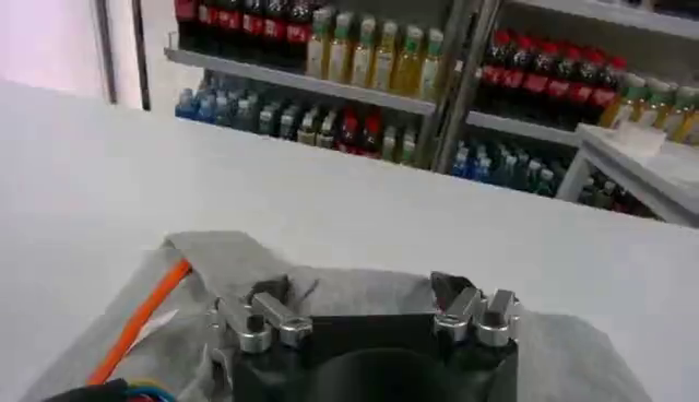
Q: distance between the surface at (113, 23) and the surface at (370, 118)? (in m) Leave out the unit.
1.457
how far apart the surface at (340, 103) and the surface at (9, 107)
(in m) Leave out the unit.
1.075
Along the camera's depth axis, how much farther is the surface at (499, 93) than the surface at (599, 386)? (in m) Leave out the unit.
0.926
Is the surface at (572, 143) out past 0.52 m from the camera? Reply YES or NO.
YES.
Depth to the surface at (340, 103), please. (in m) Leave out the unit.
1.387
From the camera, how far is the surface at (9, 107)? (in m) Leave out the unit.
0.408
